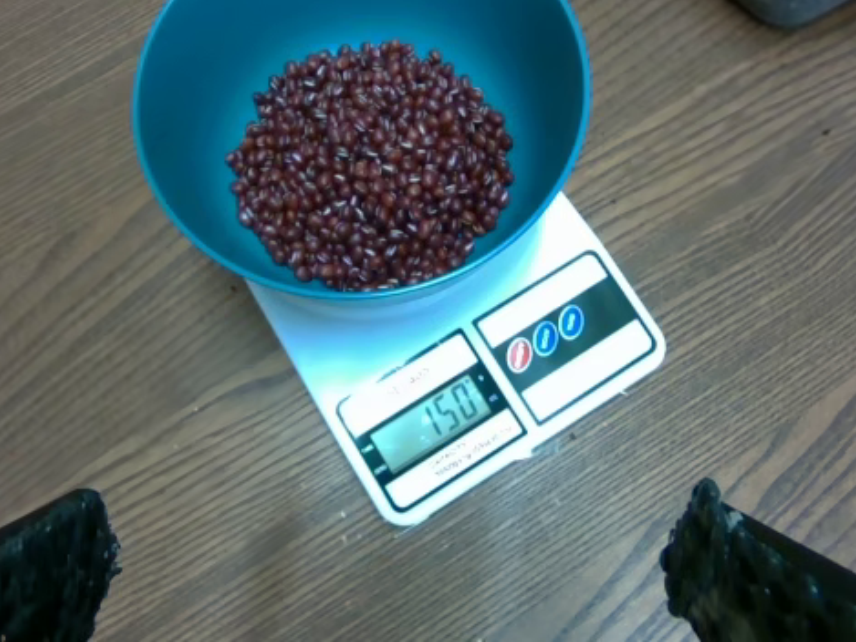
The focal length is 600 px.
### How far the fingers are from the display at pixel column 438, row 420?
0.171 metres

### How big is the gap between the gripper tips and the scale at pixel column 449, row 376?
0.174 metres

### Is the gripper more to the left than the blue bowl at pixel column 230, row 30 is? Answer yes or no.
no

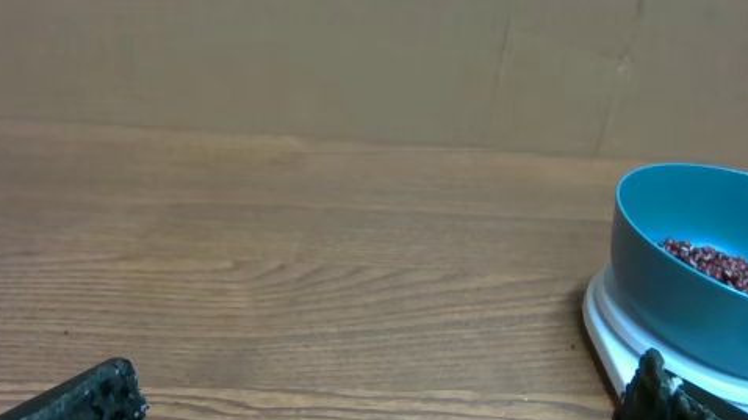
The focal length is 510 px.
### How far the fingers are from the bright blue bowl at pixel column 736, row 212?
0.375 metres

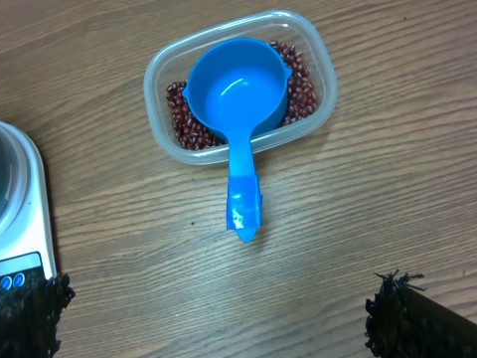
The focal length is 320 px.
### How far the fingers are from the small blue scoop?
0.252 metres

